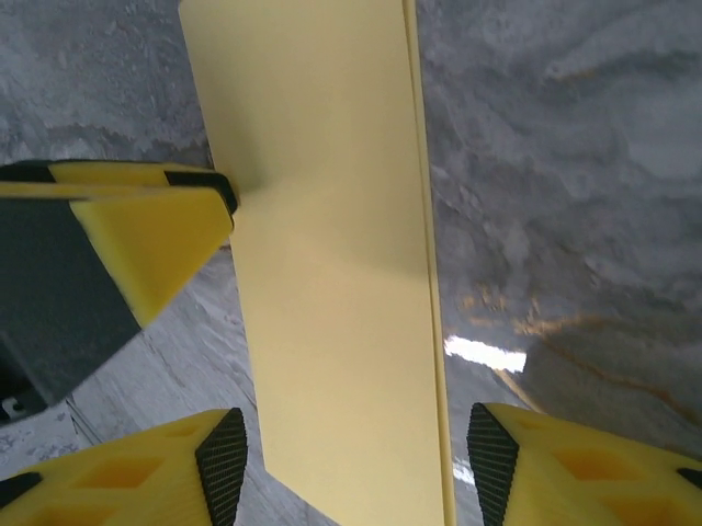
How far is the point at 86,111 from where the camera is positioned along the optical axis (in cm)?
24.6

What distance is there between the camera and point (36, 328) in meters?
0.104

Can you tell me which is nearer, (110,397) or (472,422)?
(472,422)

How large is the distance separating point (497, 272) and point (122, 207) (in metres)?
0.090

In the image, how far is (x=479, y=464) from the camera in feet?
0.289

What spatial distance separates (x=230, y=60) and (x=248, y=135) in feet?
0.080

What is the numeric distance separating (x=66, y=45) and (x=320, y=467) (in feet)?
0.860

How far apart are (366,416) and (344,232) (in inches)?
2.45

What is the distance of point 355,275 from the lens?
12.7 cm

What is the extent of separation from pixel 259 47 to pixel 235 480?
0.117 meters

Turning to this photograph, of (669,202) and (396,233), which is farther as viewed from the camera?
(396,233)

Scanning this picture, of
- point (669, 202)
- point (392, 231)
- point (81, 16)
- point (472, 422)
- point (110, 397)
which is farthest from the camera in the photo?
point (110, 397)

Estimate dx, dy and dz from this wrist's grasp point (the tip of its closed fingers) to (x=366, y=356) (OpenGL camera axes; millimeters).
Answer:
(3, 7, -39)

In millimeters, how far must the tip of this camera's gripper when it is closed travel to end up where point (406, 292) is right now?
38

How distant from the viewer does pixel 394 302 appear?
0.391ft

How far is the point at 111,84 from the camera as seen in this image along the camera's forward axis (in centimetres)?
21.1

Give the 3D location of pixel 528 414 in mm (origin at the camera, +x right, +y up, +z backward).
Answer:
(34, -29, -83)

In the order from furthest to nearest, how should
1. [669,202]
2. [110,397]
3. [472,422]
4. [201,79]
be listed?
[110,397] → [201,79] → [472,422] → [669,202]

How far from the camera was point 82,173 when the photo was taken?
0.146m

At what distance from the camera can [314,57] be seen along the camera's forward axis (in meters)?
0.115

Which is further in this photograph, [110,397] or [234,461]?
[110,397]

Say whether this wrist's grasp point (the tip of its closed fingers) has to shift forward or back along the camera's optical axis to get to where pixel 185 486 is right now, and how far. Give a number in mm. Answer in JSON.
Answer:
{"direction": "back", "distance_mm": 29}

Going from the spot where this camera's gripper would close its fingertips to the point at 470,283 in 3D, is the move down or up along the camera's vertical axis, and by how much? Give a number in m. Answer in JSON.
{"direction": "up", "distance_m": 0.031}

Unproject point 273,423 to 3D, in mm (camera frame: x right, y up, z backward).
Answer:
(-35, -71, -190)

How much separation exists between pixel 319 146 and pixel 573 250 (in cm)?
7.2

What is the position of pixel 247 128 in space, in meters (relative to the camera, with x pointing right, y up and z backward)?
(-0.035, 0.045, -0.143)

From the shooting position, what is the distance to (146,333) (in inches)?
11.13
